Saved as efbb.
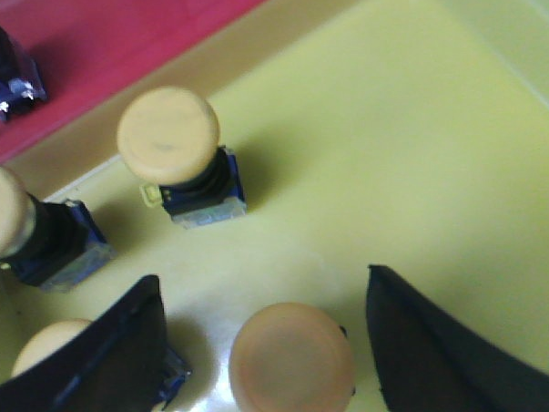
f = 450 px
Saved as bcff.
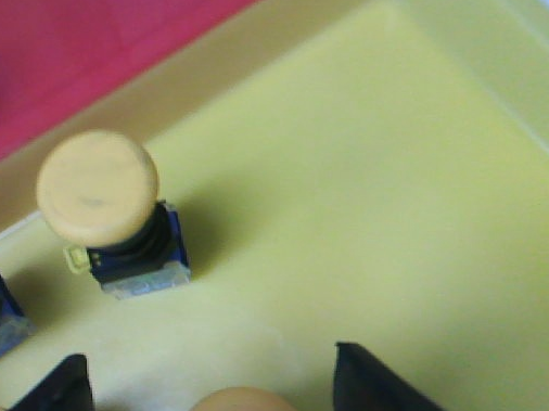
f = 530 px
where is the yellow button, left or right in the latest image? Left.
